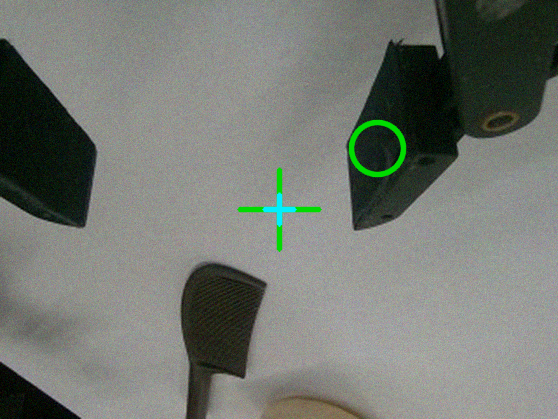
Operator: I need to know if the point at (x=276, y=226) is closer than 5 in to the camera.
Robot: no
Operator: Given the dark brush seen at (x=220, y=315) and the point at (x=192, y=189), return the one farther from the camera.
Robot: the dark brush seen at (x=220, y=315)
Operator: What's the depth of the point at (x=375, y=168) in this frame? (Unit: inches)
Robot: 3.2 in
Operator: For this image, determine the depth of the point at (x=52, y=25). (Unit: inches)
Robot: 6.7 in
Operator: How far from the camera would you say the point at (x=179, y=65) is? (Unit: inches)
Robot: 6.4 in
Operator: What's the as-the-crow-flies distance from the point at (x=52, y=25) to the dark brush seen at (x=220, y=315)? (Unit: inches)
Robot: 7.4 in
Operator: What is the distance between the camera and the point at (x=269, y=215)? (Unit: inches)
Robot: 7.7 in
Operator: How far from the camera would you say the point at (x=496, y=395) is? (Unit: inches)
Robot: 8.6 in
